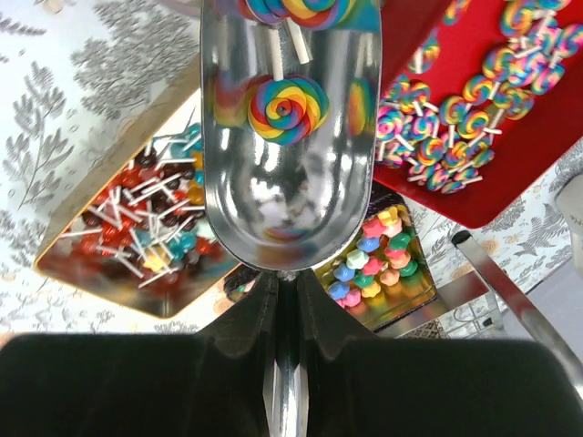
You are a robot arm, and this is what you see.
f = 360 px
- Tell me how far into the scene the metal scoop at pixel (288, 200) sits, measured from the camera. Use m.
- It's about 0.117 metres away.
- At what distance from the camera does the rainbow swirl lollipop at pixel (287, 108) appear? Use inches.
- 4.3 inches from the camera.
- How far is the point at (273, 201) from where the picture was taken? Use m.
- Its depth is about 0.117 metres.
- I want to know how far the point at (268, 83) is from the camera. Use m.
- Approximately 0.107 metres.
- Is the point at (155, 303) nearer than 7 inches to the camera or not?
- No.
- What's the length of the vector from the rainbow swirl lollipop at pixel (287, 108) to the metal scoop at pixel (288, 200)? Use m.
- That's roughly 0.029 metres.
